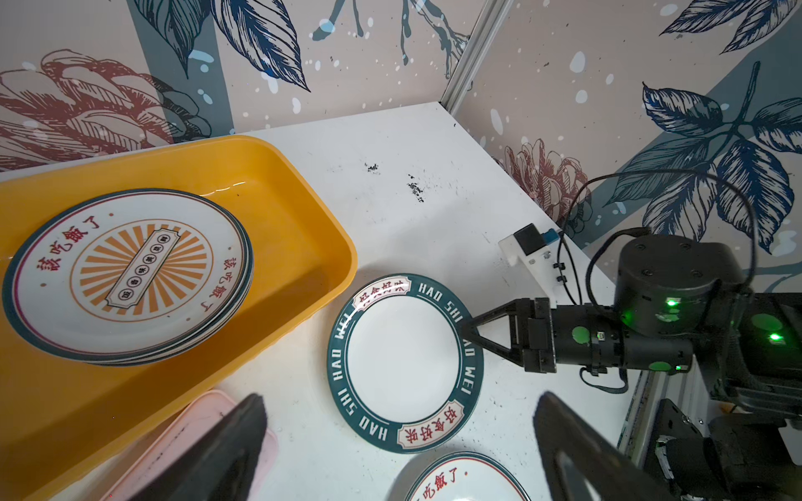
### What's the camera depth reading for the lettered plate at pixel [129, 275]? Use a full sentence.
In this image, the depth of the lettered plate at pixel [129, 275] is roughly 27.7 cm.

### Is the lettered plate at pixel [129, 275] located on the left relative to the gripper in this image?
Yes.

